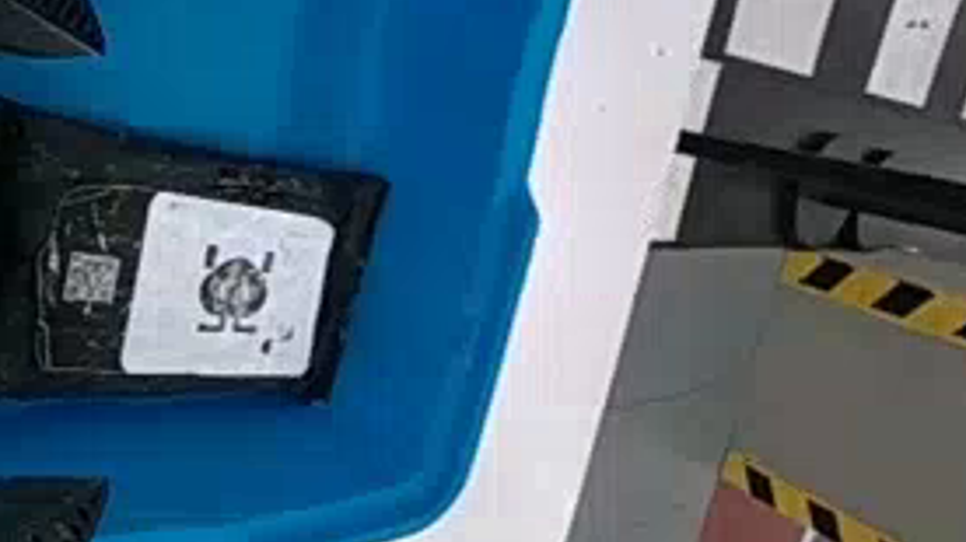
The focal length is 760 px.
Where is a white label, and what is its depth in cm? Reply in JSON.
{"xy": [152, 281], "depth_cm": 22.7}
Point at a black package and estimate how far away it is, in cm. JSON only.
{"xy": [8, 250], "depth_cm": 20.7}
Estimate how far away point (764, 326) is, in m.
2.161
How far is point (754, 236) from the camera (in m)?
1.975
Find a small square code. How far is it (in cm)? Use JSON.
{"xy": [92, 277], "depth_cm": 21.7}
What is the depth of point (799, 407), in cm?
210.1
